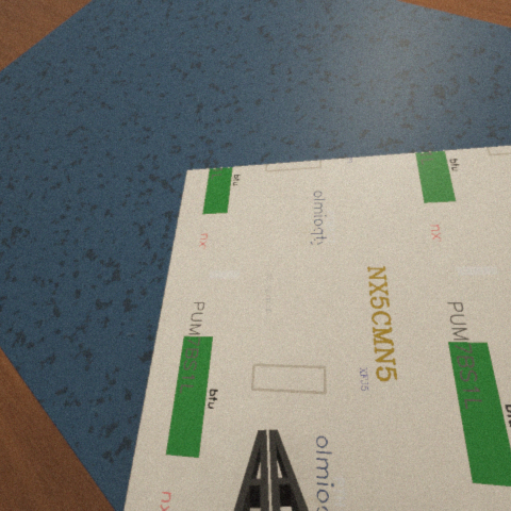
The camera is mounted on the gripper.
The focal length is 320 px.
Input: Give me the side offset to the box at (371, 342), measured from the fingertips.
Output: Right by 4.9 centimeters.
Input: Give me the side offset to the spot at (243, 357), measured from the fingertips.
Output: Left by 1.1 centimeters.
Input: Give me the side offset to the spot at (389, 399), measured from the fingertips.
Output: Right by 5.3 centimeters.
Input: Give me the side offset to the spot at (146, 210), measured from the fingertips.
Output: Left by 10.9 centimeters.
